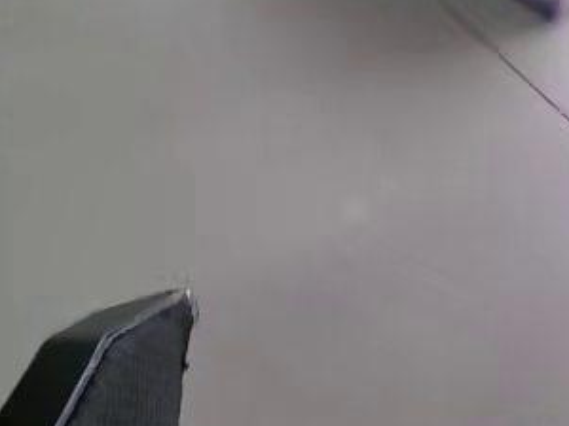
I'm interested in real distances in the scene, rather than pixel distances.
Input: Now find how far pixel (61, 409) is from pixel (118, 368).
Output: Looks like 0.9 centimetres.
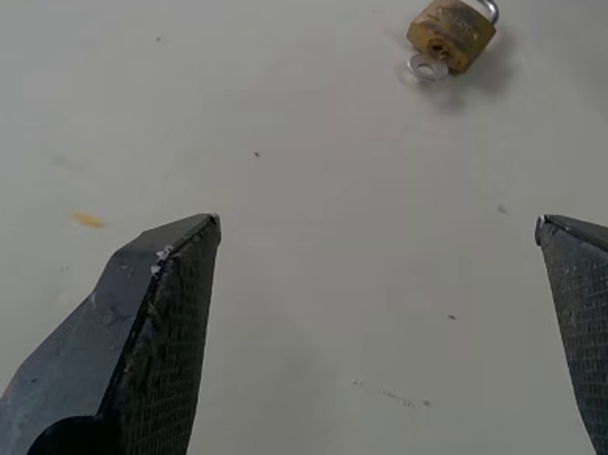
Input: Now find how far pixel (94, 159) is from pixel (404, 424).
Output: Looks like 10.2 centimetres.
